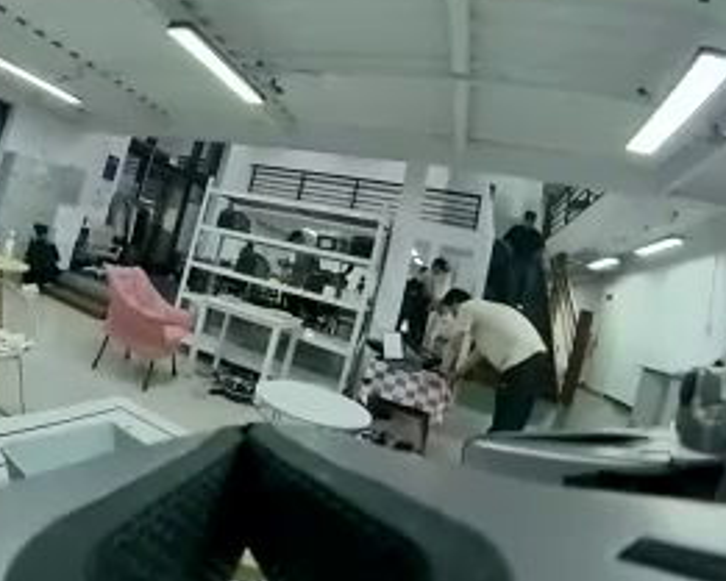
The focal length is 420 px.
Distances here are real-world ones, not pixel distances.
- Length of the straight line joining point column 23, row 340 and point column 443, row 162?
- about 3.96 metres
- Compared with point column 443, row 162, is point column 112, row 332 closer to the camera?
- yep
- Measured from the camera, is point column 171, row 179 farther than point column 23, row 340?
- yep
